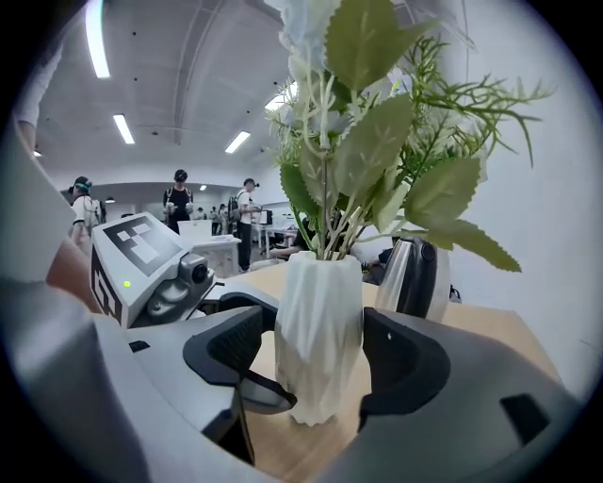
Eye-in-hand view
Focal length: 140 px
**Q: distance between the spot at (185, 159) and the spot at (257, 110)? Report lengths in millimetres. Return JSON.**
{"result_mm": 2733}

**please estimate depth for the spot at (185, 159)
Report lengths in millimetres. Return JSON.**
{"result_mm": 3088}

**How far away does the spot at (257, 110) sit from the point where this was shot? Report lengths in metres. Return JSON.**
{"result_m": 2.250}

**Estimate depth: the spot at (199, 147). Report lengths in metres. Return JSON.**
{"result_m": 3.210}

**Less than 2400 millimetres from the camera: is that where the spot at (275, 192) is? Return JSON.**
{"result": false}

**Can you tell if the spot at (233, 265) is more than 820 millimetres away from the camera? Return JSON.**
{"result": true}

